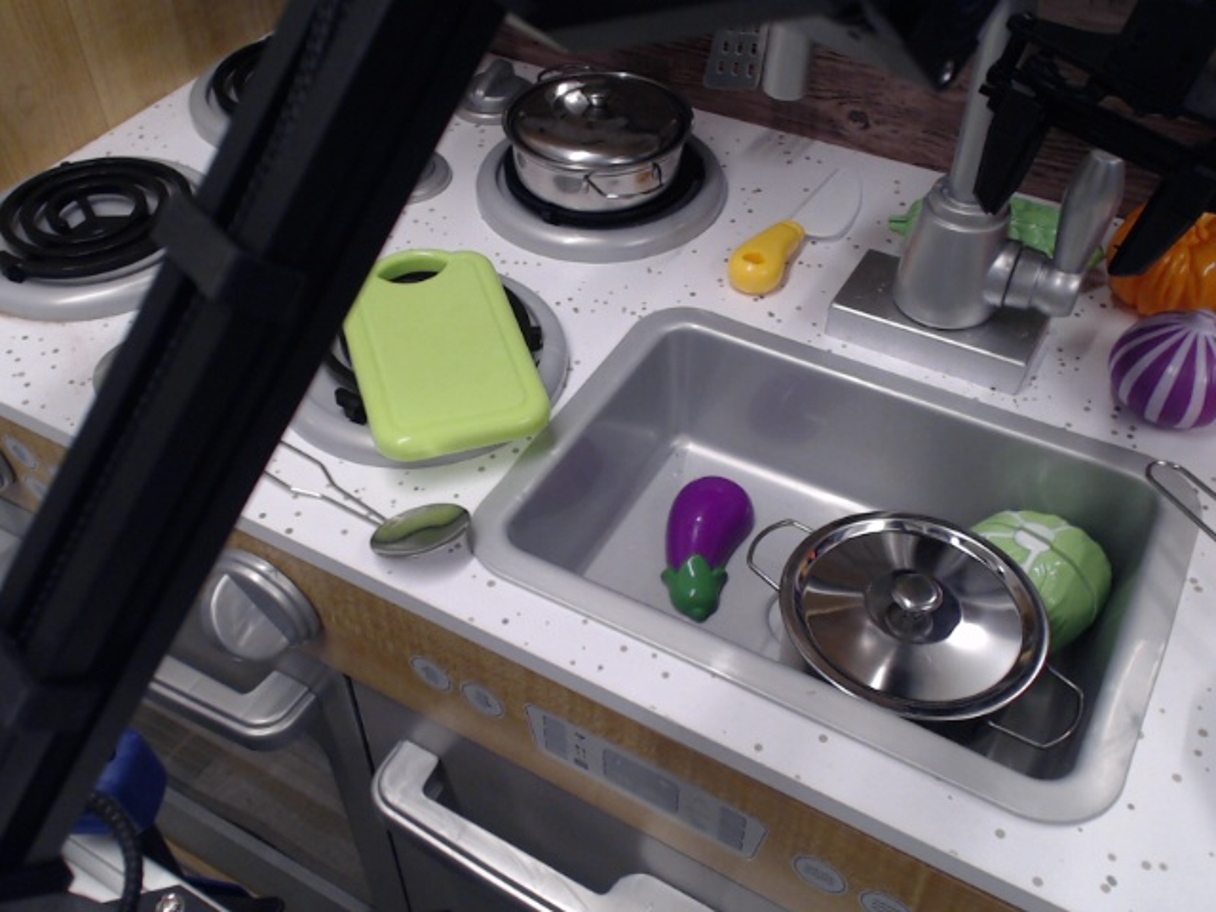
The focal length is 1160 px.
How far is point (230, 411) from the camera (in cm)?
17.1
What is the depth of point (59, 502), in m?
0.178
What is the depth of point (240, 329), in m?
0.164
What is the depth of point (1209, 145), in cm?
40.2
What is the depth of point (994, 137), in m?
0.429
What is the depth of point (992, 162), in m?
0.435
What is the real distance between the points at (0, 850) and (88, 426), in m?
0.071
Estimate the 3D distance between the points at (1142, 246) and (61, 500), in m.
0.383
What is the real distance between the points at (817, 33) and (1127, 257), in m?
0.290
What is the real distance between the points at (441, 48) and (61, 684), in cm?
11.1
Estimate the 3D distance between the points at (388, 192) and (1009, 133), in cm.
32.3
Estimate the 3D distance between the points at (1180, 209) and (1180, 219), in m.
0.004
